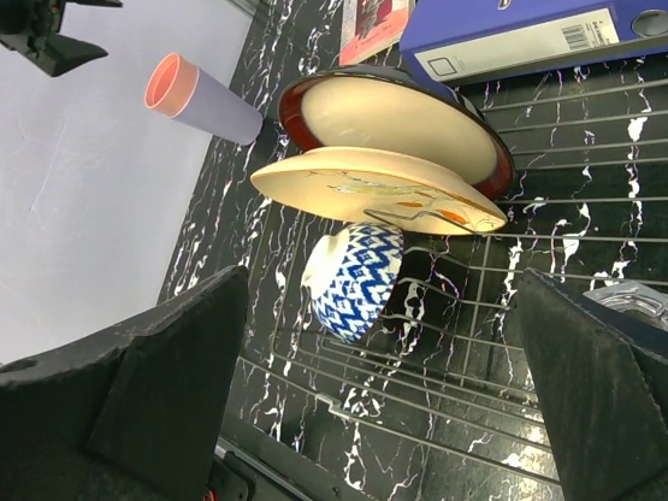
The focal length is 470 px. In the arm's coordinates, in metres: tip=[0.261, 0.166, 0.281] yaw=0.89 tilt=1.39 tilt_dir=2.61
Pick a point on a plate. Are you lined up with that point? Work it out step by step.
Plate: pixel (331, 182)
Spot straight below the gripper: (618, 372)
Gap right in the image ≈ -0.158 m
Gap up in the image ≈ 0.154 m
Image right, in the arm's axes = (cos(yaw), sin(yaw)) = (cos(0.89), sin(0.89)) = (0.629, 0.777)
Image up, in the arm's axes = (-sin(yaw), cos(yaw)) = (-0.777, 0.629)
Move = gap right × image right + gap up × image up = -0.158 × (0.629, 0.777) + 0.154 × (-0.777, 0.629) = (-0.219, -0.026) m
Goal = tip + move = (0.261, 0.166) + (-0.219, -0.026) = (0.042, 0.140) m
Length of the move = √((-0.219)² + (-0.026)²) = 0.221 m
Lined up (within 0.02 m)? 0.221 ≥ 0.02, so no
